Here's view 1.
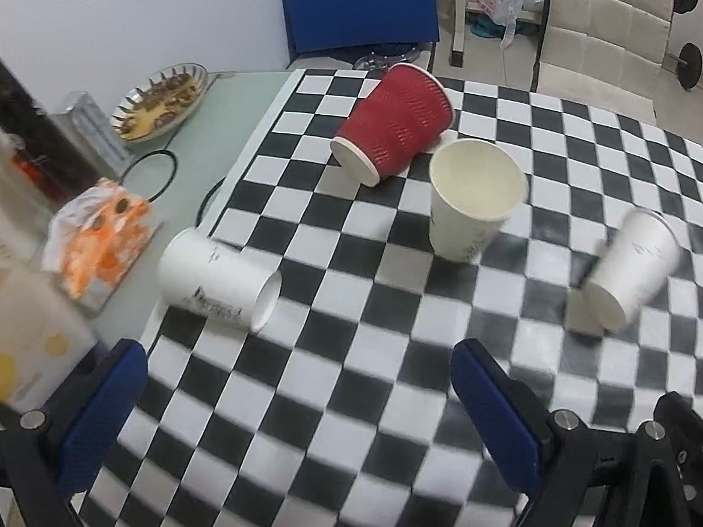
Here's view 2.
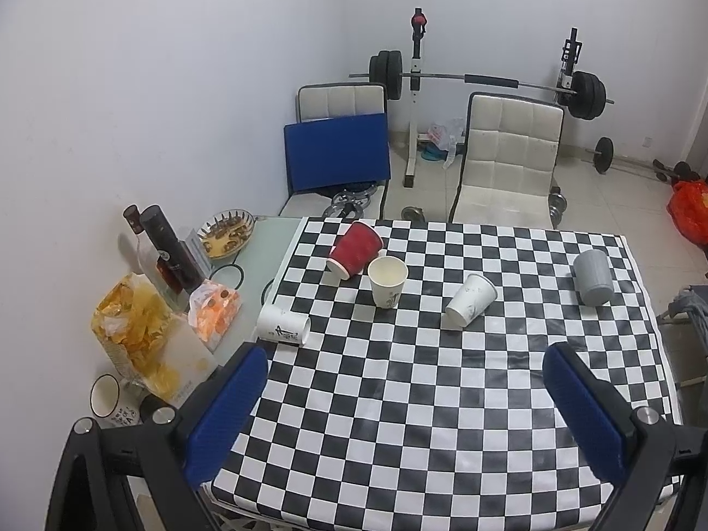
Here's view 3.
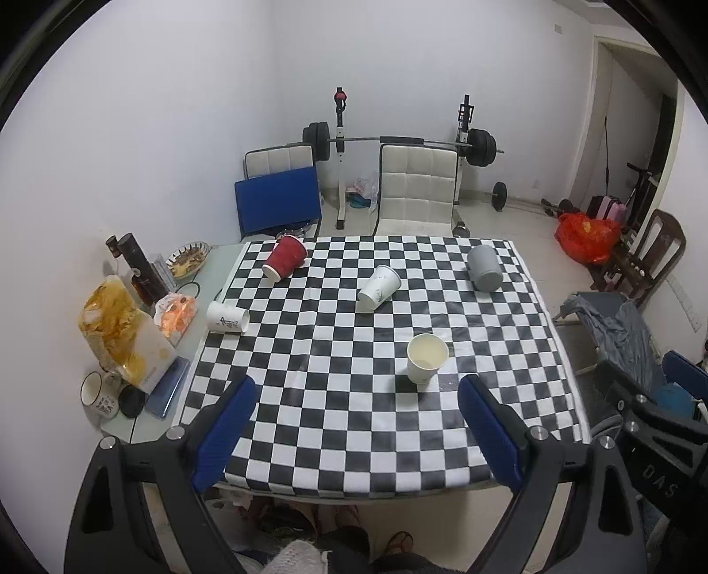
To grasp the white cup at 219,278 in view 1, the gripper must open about 0.06 m.
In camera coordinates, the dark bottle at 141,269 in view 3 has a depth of 0.53 m.
